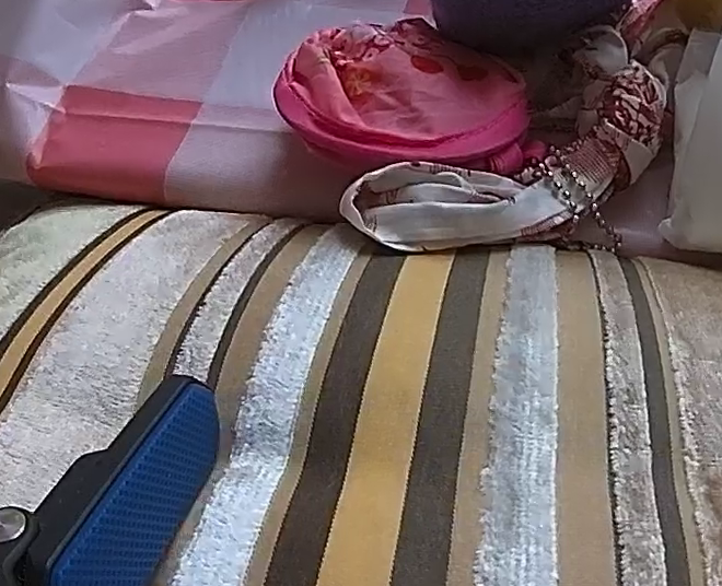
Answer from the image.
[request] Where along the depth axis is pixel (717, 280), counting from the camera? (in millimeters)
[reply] 143 mm.
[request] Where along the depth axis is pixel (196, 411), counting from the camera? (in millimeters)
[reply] 108 mm.
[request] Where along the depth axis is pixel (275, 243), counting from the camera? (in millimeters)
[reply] 157 mm.
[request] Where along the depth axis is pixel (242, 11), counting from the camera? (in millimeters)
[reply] 220 mm.
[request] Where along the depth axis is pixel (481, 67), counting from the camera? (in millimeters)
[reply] 168 mm.
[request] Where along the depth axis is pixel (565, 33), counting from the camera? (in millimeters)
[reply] 167 mm.
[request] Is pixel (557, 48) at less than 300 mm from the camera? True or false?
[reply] true
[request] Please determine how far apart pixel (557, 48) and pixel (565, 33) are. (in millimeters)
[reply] About 5 mm, straight-line.
